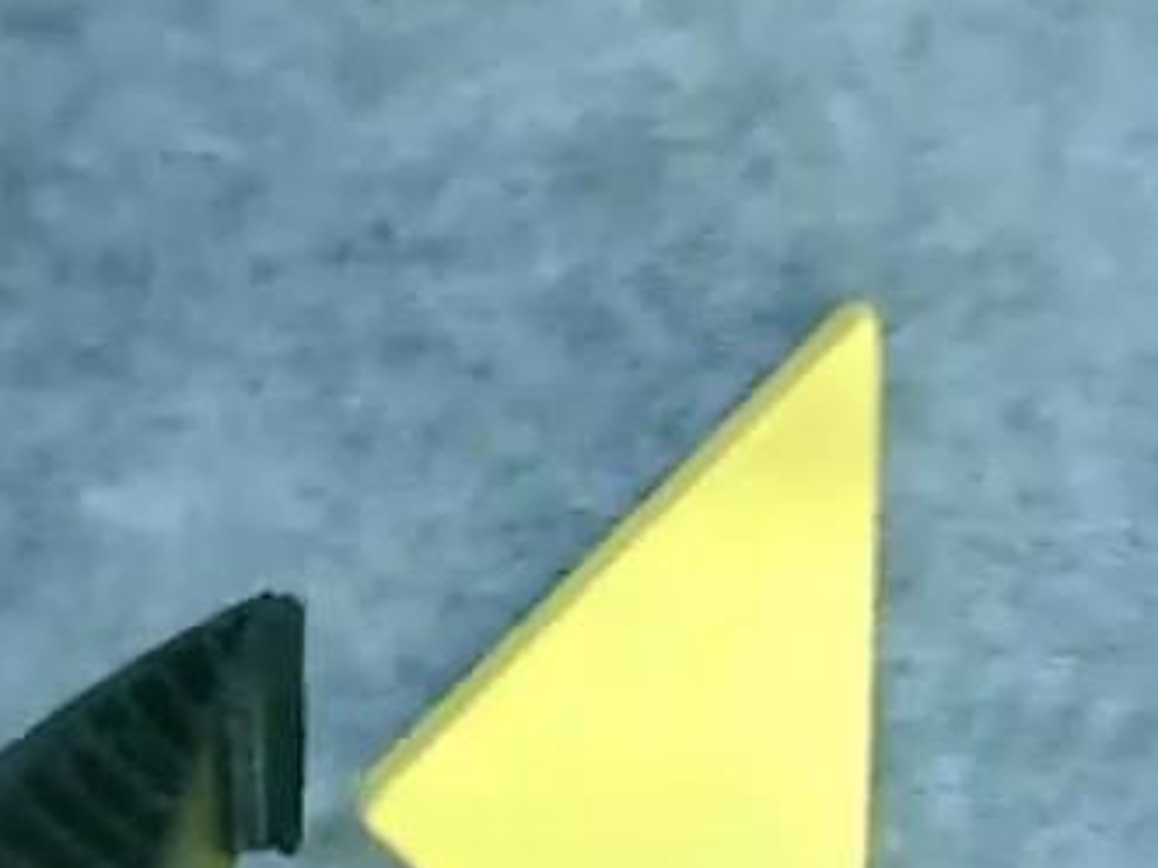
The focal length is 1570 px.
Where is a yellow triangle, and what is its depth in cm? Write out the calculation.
Position in the image: (627, 799)
Opposite edges: (416, 734), (870, 747)
Apparent size = sqrt((870 - 416)^2 + (747 - 734)^2) = 454 px
Actual size: about 4.4 cm
Depth = focal length * actual size / apparent size = 1570 * 4.4 / 454 = 15.2 cm
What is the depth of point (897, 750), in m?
0.155
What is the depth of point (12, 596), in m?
0.155
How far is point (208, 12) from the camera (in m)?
0.148
